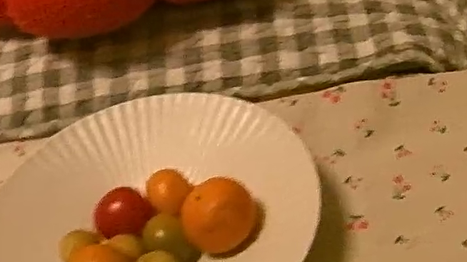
So how far is the white plate at x=203, y=137 from the orange at x=218, y=211? -> Approx. 3.4 inches
I need the width of the orange at x=218, y=211. -> Approx. 1.6 inches
Tell me how far into the scene the red fruit at x=123, y=211 sits, measured from the camera. -> Approx. 12.5 inches
